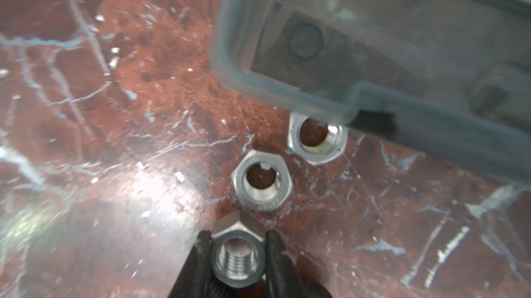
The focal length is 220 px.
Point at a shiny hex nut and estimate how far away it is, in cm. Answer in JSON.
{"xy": [237, 232], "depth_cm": 8.8}
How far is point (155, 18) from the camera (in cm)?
10.0
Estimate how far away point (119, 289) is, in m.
0.114
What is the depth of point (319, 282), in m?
0.104
